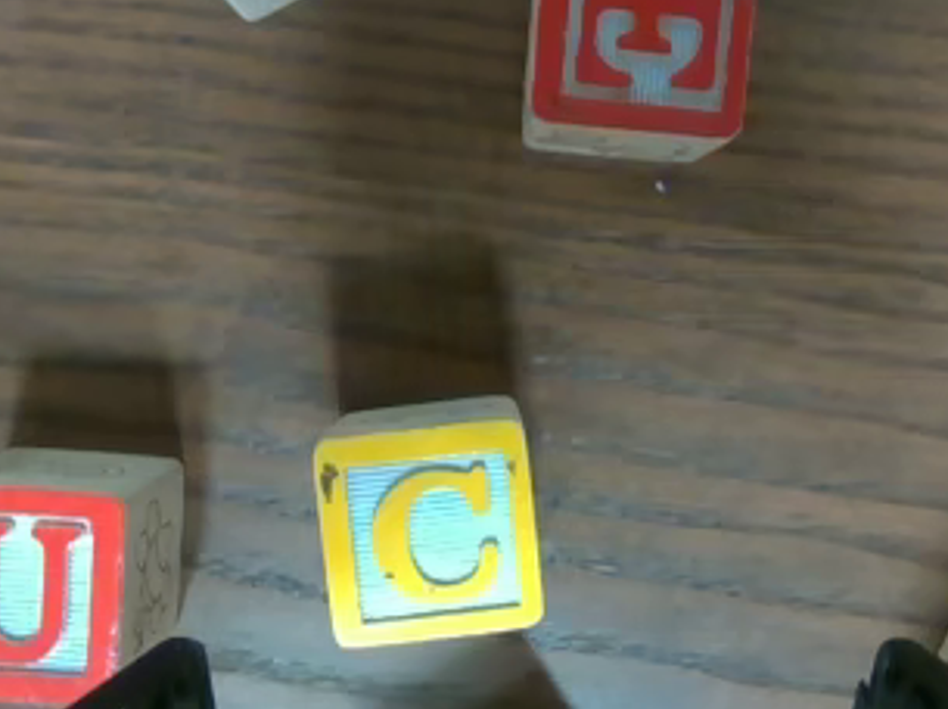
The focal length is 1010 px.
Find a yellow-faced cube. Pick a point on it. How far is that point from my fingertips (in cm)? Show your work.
Where the fingertips would meet: at (519, 702), depth ~ 9.5 cm
Yellow-faced cube: at (421, 468), depth ~ 14.0 cm
Forward = object depth - fingertip depth = 14.0 - 9.5 = 4.5 cm
Right of the fingertips ~ -1.4 cm
Down from the fingertips ~ -1.7 cm
Total distance = sqrt(forward**2 + right**2 + down**2) = sqrt(4.5**2 + (-1.4)**2 + (-1.7)**2) = 5.0 cm
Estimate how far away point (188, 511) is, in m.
0.170
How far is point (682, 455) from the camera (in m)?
0.173
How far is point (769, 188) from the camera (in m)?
0.171
